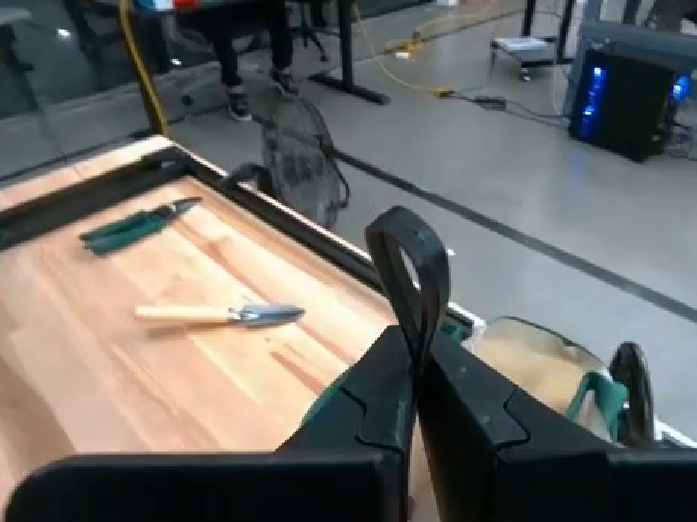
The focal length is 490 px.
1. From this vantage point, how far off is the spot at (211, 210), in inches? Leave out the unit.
28.7
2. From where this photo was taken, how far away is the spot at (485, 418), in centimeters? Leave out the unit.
6.5
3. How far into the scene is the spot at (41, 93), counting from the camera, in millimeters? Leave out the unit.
3405
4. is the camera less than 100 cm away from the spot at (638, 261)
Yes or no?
No.
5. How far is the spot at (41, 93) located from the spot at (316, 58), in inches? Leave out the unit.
80.1
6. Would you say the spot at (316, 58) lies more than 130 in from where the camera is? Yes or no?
Yes.
